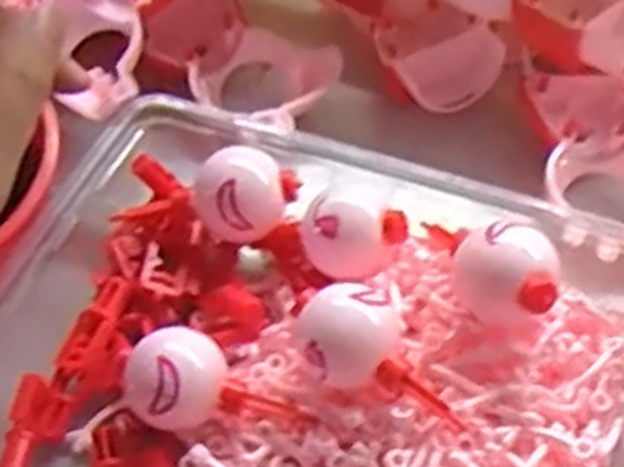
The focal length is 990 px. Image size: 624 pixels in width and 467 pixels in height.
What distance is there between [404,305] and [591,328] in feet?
0.214

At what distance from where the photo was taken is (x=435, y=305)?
341 mm

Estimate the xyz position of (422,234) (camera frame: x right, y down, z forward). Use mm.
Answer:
(41, 1, 368)

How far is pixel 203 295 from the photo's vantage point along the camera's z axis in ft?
1.213

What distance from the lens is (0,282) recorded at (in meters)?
0.350

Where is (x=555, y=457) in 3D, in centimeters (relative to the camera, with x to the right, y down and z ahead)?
(7.8, 7.2, 31.0)

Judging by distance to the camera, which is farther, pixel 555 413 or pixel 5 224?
pixel 5 224

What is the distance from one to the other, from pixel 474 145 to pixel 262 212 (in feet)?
0.415

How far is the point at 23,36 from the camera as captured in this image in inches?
11.30

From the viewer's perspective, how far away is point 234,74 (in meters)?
0.462

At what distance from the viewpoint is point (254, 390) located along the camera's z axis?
1.119 ft

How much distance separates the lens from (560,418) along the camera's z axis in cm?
31.6

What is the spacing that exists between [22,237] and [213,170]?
0.072 metres

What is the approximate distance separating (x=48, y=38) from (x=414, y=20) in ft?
0.641

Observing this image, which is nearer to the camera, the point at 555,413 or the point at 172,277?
the point at 555,413

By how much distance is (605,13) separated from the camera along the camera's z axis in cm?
42.1

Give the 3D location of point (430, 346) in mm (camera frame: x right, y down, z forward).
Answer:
(40, 38, 330)

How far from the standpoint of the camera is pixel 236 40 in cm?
45.5

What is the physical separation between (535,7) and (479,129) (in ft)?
0.188

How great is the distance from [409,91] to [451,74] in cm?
2.1

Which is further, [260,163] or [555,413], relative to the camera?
[260,163]
